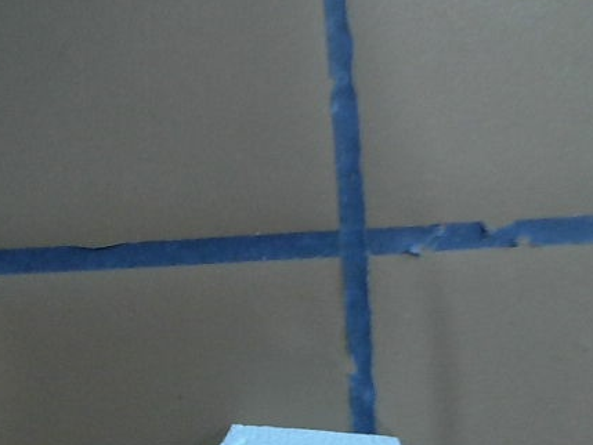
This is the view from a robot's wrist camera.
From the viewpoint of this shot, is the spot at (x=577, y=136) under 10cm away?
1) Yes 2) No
2
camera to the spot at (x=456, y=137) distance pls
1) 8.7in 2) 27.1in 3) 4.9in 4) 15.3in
1
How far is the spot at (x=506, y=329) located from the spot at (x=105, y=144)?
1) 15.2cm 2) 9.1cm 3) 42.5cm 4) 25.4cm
1
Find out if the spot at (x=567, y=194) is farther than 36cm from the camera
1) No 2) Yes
1
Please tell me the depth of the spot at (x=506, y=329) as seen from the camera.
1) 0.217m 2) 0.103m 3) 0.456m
1
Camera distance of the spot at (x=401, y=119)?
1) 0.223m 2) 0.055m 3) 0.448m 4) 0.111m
1
